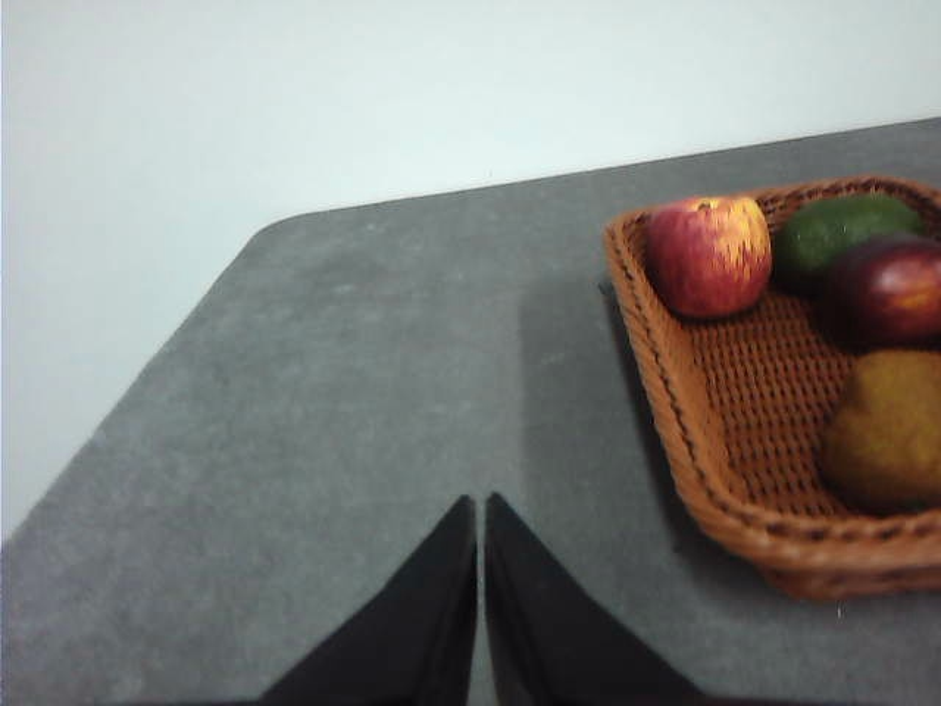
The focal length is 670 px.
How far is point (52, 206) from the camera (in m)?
0.742
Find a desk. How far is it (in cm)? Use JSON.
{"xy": [340, 383], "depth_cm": 43.5}
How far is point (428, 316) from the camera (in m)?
0.494
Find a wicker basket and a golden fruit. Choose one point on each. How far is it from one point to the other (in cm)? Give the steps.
Wicker basket: pixel (691, 427), depth ≈ 25.5 cm
Golden fruit: pixel (885, 427), depth ≈ 25.2 cm
Offset in the image plane ≈ 7.1 cm
Depth offset = 25.5 − 25.2 = 0.3 cm
Straight-line distance = √(offset in the image plane² + depth offset²) = √(7.1² + 0.3²) = 7.1 cm
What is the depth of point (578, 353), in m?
0.421
